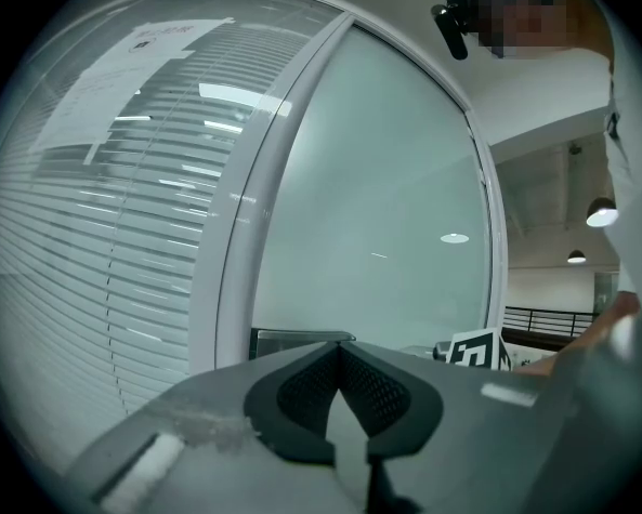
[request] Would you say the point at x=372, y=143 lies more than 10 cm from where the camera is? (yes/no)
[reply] Yes.
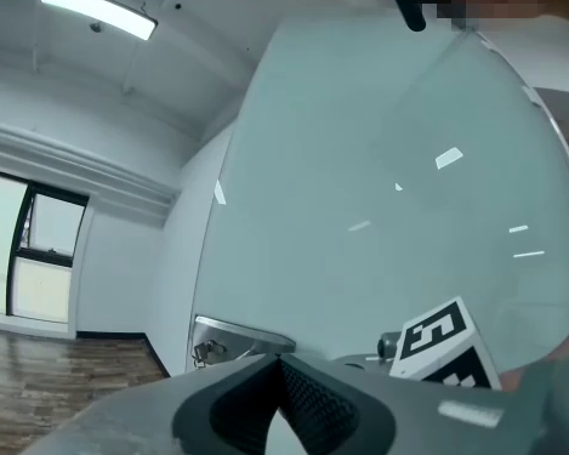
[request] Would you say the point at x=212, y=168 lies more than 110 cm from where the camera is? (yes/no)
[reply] Yes.
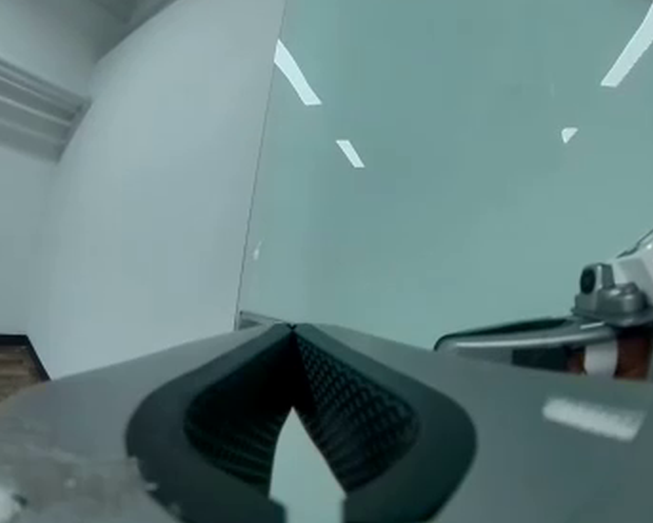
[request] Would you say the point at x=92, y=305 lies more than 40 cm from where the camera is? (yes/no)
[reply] Yes.
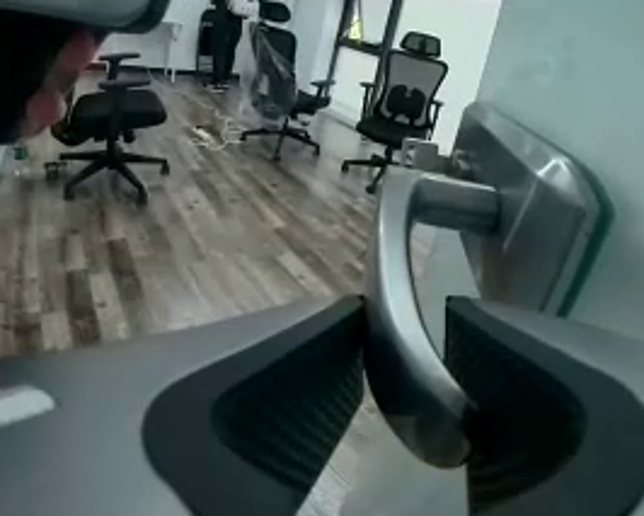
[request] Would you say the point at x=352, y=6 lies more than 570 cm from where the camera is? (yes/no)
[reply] No.
